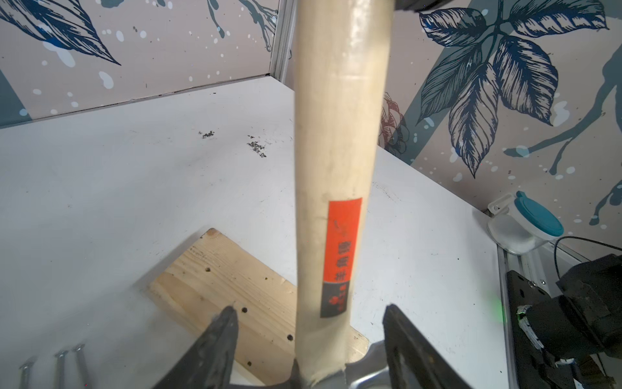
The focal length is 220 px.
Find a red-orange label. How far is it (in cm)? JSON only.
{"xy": [344, 211], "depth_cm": 8.5}
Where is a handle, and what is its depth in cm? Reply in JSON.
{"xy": [342, 30], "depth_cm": 6.3}
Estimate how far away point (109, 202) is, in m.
0.27
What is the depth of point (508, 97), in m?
0.44
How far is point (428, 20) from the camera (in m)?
0.46
